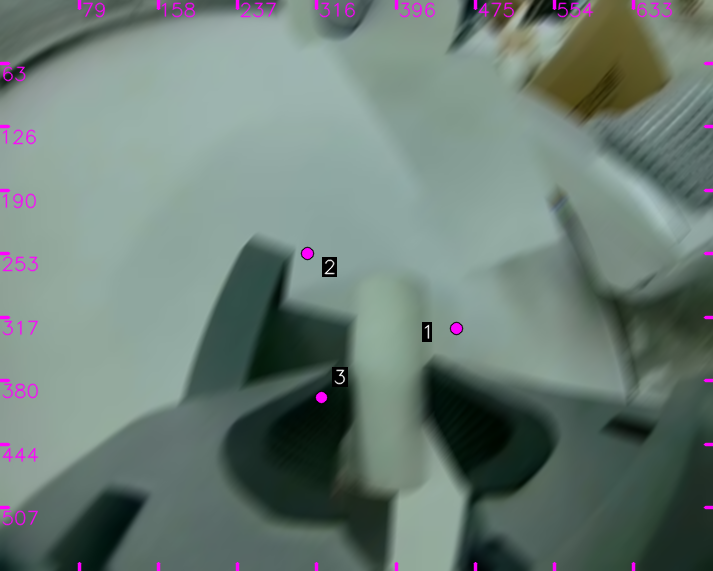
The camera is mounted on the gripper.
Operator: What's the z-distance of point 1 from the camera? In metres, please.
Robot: 0.230 metres.
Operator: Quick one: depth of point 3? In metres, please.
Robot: 0.090 metres.
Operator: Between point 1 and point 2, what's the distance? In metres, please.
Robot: 0.182 metres.
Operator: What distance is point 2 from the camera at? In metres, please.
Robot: 0.201 metres.
